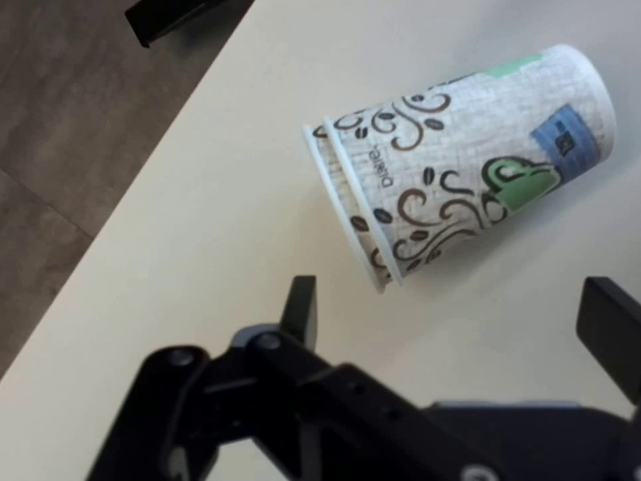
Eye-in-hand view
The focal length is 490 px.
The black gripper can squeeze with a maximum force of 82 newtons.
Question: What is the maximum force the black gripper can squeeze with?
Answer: The black gripper can squeeze with a maximum force of 82 newtons.

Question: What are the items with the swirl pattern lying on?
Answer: The paper cups are lying on their side on a white table.

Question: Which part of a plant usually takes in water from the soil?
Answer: The roots usually take in water from the soil.

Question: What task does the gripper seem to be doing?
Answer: It seems to be reaching to pick up the paper cups.

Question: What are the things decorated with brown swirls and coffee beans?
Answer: Two nested paper cups

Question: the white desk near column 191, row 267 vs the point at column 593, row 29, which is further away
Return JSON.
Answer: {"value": "white desk near column 191, row 267"}

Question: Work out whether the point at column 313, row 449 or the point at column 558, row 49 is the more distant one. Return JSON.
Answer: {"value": "point at column 558, row 49"}

